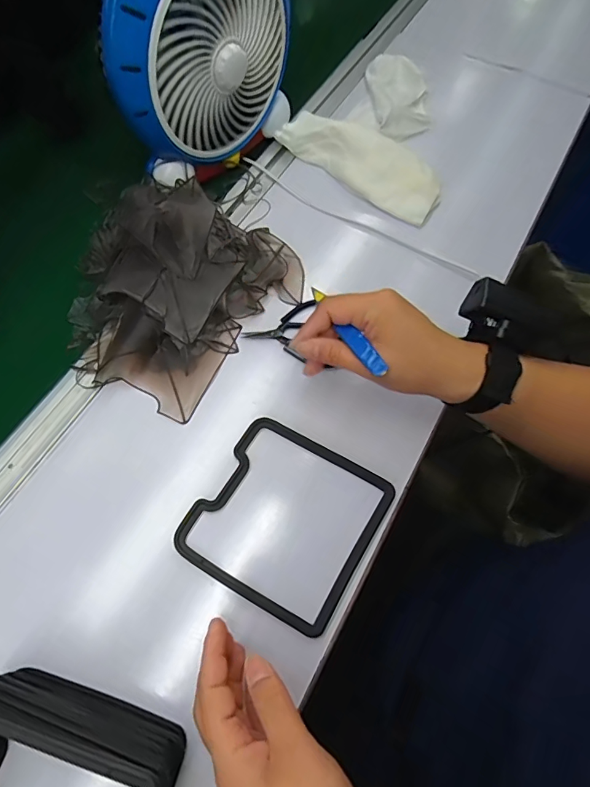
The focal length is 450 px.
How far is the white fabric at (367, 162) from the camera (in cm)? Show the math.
Endpoints: (296, 116), (436, 204)
True size ≈ 20.3 cm
Size in the image = √((436 − 296)² + (204 − 116)²) = 165 px
Distance from the camera = focal length × true size / size in the image = 450 × 20.3 / 165 = 55.4 cm
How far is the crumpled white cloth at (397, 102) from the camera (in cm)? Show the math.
Endpoints: (383, 54), (406, 138)
True size ≈ 12.1 cm
Size in the image = √((406 − 383)² + (138 − 54)²) = 87 px
Distance from the camera = focal length × true size / size in the image = 450 × 12.1 / 87 = 62.6 cm
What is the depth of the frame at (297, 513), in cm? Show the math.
Endpoints: (192, 504), (343, 593)
True size ≈ 15.4 cm
Size in the image = √((343 − 192)² + (593 − 504)²) = 175 px
Distance from the camera = focal length × true size / size in the image = 450 × 15.4 / 175 = 39.6 cm
